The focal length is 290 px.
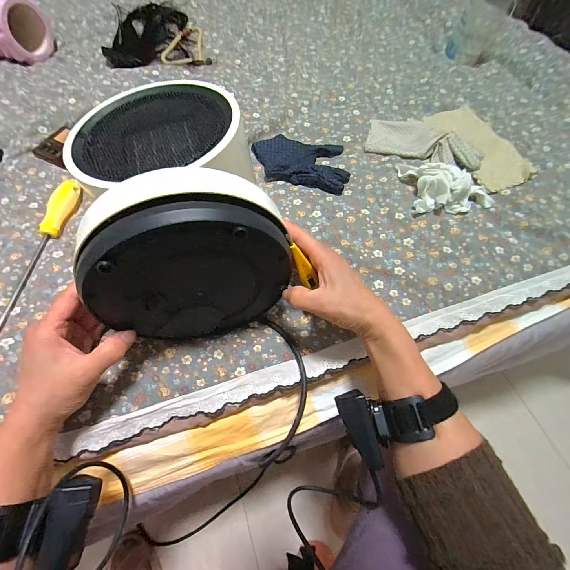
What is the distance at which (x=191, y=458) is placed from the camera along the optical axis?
0.34m

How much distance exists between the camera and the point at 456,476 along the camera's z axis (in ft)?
0.74

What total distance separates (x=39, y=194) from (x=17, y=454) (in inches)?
14.98

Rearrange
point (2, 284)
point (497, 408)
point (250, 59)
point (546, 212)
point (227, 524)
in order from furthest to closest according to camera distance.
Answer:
1. point (497, 408)
2. point (227, 524)
3. point (250, 59)
4. point (546, 212)
5. point (2, 284)

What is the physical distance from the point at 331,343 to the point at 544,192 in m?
0.39

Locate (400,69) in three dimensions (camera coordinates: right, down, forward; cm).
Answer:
(23.6, -44.2, 58.9)

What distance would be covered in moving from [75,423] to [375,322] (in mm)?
327

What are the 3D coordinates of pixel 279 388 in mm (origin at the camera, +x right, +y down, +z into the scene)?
(-7, 121, 337)

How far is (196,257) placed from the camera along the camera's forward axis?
32.1 centimetres

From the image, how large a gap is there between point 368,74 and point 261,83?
21.9 centimetres

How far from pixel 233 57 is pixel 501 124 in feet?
1.76

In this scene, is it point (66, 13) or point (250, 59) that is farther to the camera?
point (66, 13)

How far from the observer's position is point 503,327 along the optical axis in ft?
1.27

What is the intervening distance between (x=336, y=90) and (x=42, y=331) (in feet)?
1.99

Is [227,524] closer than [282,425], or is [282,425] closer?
[282,425]

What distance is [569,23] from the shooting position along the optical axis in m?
1.55

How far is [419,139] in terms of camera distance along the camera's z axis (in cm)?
46.7

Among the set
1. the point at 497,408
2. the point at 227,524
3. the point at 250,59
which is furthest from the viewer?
the point at 497,408

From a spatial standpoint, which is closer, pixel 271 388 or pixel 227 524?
pixel 271 388

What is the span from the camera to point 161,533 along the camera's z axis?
2.136 ft

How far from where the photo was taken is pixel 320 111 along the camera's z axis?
1.757 feet

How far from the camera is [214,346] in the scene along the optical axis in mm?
347

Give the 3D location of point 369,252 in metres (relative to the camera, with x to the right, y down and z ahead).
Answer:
(0.113, -0.043, 0.384)
